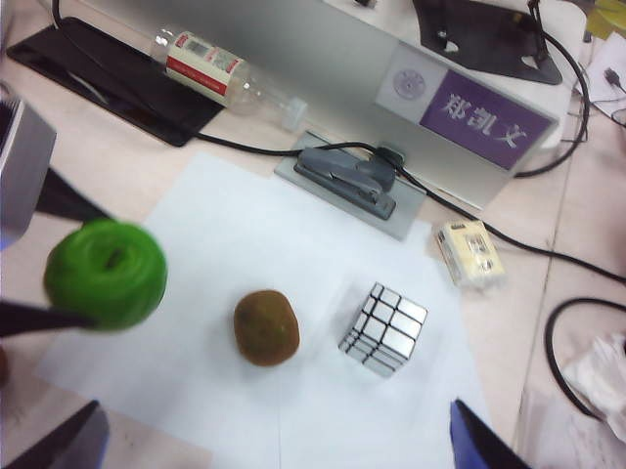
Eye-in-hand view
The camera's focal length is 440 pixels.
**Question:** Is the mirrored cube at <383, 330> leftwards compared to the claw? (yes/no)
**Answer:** no

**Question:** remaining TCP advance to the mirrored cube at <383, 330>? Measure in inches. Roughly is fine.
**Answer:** 10 in

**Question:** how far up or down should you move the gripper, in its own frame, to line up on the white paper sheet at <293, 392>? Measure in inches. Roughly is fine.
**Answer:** down by 10 in

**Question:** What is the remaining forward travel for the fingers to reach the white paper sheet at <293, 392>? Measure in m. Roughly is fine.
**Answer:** 0.22 m

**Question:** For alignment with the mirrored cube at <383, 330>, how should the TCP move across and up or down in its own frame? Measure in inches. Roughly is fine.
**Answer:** right by 3 in; down by 8 in

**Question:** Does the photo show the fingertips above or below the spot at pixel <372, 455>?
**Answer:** above

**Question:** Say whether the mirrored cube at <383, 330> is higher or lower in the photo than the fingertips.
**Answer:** higher

